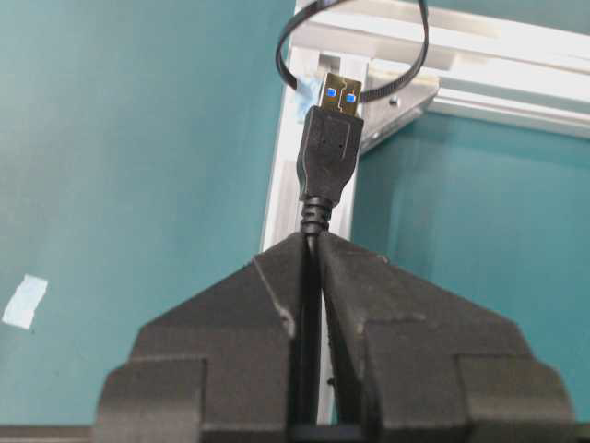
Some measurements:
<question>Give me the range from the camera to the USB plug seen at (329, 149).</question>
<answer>around 16.1 cm</answer>
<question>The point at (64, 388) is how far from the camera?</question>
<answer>around 20.6 cm</answer>
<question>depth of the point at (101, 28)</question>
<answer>around 25.1 cm</answer>
